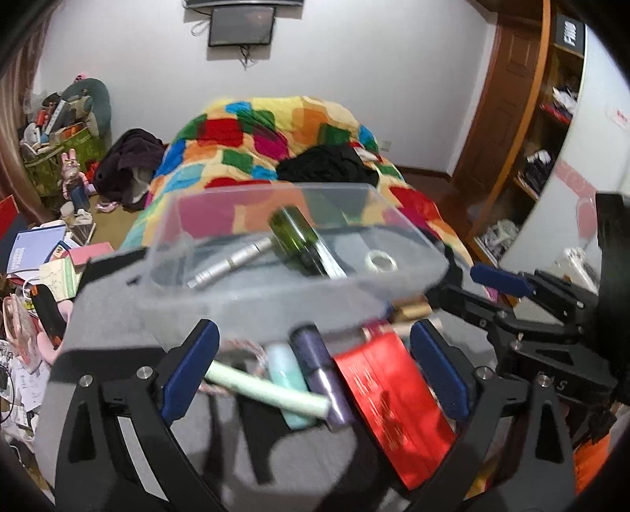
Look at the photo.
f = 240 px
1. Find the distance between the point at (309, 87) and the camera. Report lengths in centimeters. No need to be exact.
Approximately 140 cm.
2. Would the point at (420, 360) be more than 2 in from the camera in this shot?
Yep.
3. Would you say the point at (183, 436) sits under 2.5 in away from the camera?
Nope.
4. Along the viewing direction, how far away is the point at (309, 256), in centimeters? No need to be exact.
Approximately 26 cm.
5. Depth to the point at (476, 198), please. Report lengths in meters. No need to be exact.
Approximately 1.85 m.
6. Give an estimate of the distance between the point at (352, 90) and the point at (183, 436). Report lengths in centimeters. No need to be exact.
Approximately 195 cm.
